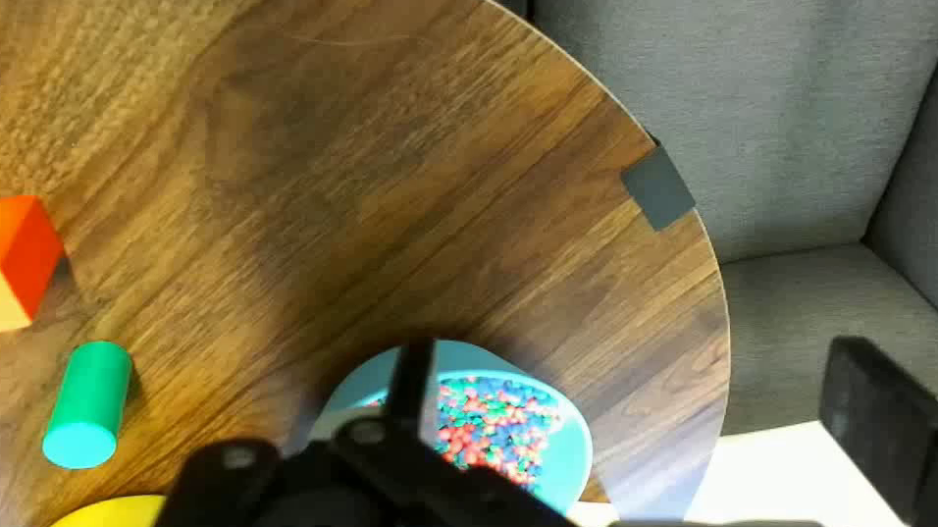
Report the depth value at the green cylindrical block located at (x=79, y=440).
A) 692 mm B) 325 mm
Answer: B
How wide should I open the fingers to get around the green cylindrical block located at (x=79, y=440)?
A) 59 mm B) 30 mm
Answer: B
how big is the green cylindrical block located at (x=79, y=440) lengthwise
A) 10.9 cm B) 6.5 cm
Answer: B
